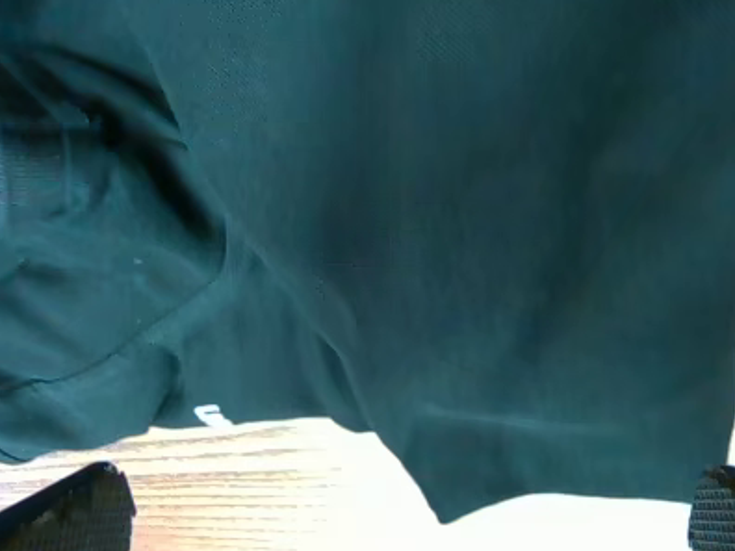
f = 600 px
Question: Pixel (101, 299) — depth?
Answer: 21.6 centimetres

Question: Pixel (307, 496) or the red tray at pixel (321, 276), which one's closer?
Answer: not in frame

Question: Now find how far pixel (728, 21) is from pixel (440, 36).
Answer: 6.5 centimetres

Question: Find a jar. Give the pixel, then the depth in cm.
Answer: no jar in view

